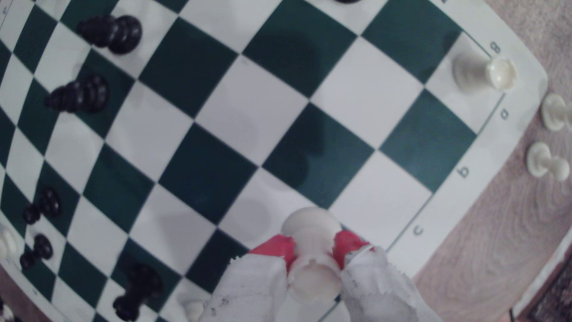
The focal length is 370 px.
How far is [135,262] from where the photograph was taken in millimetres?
178

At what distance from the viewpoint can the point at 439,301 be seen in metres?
0.181

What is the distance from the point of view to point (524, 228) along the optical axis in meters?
0.171

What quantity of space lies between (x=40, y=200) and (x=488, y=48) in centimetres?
25.6

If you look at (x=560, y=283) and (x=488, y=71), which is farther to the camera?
(x=560, y=283)

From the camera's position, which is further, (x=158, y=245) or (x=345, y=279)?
(x=158, y=245)

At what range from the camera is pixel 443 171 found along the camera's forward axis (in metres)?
0.163

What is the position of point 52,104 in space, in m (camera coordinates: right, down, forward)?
(-0.104, -0.027, 0.117)

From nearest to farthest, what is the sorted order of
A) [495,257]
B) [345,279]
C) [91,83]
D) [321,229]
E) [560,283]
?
[345,279], [321,229], [91,83], [495,257], [560,283]

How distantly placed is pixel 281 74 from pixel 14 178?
7.48 inches

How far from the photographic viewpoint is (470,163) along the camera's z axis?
6.36 inches

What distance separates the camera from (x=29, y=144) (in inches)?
6.42

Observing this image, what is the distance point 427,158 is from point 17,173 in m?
0.245

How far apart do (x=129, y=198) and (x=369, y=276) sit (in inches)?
5.23

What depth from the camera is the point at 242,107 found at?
0.519 ft

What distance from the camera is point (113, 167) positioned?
0.165m

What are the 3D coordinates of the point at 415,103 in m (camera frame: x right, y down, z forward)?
(0.052, -0.029, 0.156)

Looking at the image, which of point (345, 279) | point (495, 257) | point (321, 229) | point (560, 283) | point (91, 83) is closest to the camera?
point (345, 279)

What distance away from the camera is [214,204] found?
16.9 centimetres

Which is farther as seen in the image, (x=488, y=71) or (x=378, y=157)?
(x=378, y=157)

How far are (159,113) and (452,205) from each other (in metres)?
0.147

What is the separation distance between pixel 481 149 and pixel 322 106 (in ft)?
0.265

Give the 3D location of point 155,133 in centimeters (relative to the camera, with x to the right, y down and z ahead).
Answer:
(-6.8, -1.7, 16.1)
